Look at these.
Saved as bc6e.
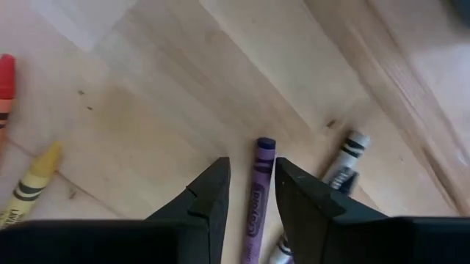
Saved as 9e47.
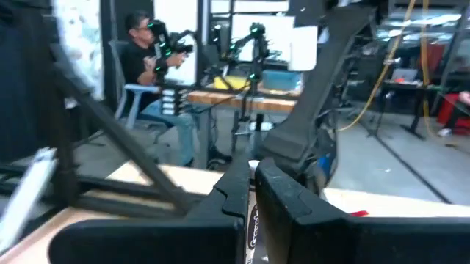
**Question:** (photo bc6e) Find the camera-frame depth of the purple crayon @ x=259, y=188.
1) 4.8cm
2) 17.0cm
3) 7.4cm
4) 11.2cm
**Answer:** 4

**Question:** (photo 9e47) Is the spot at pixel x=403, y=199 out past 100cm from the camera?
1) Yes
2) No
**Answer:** 2

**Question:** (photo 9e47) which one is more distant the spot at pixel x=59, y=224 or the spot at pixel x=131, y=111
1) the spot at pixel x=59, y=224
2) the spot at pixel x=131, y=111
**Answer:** 2

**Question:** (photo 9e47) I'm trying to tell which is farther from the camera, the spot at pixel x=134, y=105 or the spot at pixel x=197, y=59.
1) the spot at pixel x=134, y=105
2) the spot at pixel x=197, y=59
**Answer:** 1

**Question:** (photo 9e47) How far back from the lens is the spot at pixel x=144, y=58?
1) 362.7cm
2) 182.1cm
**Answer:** 2

